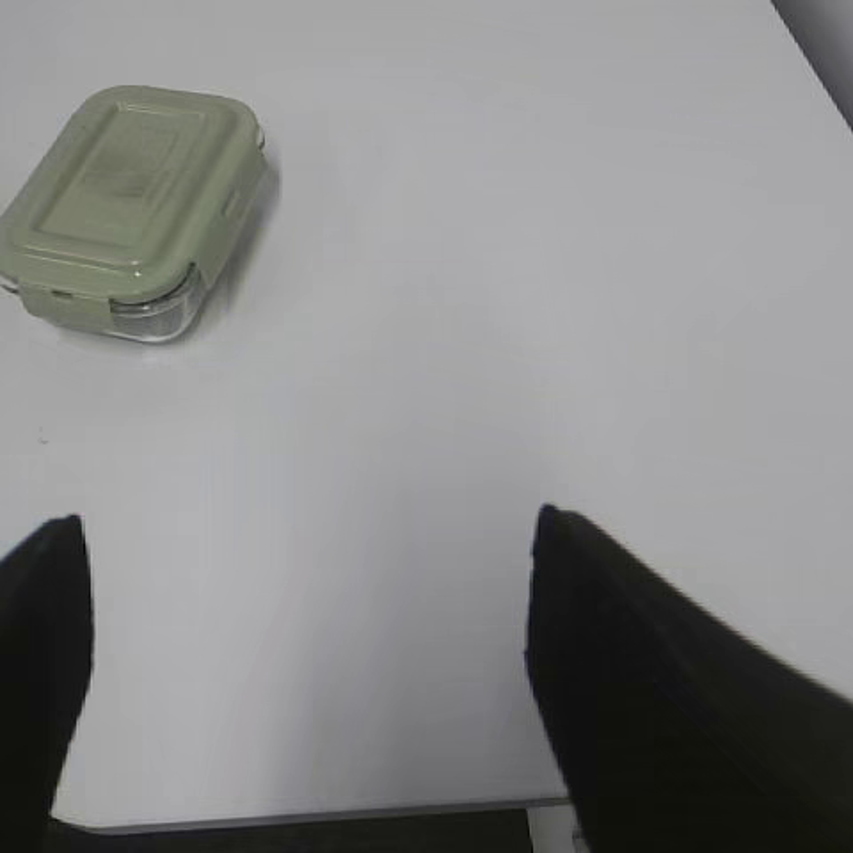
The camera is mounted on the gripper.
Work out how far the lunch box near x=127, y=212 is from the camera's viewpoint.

About 40.5 centimetres.

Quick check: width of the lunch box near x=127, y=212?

About 10.9 centimetres.

